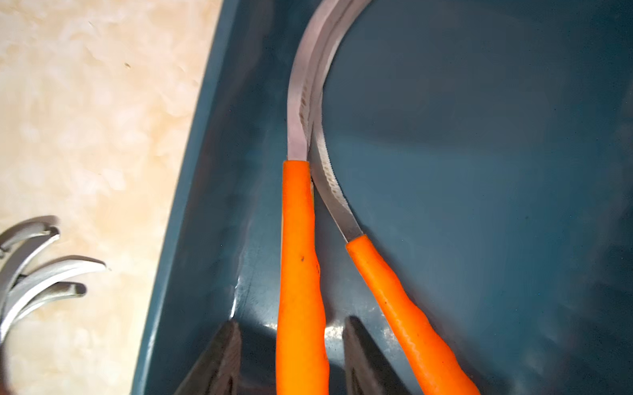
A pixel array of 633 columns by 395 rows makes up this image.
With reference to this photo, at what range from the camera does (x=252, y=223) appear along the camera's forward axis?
0.188m

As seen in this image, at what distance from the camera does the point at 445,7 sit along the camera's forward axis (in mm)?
168

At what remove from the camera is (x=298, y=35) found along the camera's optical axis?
172 millimetres

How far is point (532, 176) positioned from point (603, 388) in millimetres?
110

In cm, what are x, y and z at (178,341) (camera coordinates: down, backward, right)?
(7.9, -15.6, -8.2)

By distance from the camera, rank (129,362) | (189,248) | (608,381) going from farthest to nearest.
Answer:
(129,362), (608,381), (189,248)

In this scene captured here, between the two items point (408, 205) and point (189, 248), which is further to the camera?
point (408, 205)

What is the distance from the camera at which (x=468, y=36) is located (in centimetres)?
17.0

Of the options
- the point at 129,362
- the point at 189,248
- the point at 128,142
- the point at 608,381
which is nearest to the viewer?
the point at 189,248

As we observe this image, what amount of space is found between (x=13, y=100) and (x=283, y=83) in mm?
220

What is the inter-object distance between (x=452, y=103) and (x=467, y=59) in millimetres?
26

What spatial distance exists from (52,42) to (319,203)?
234mm

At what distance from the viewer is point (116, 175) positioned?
0.636ft

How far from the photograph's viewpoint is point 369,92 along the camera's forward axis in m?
0.175

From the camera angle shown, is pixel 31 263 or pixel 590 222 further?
pixel 31 263

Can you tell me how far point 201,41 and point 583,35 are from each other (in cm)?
23.8

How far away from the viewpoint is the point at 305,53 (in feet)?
0.548

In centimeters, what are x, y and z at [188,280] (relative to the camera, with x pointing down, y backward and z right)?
(4.3, -14.7, -7.3)

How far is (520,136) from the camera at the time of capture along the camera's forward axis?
0.176m

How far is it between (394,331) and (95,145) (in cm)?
24.9

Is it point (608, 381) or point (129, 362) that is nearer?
point (608, 381)

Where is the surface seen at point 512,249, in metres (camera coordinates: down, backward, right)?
(0.030, -0.184, 0.123)

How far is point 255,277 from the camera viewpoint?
0.632ft
